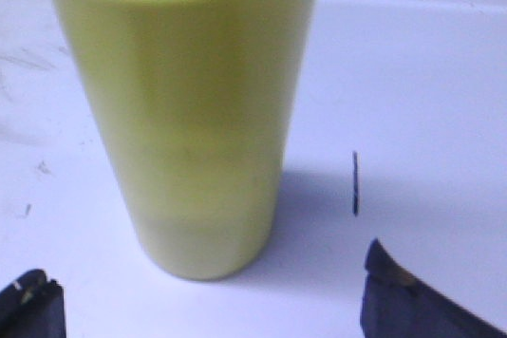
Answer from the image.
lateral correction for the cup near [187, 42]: left: 0.2 inches
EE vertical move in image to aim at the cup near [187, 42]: up
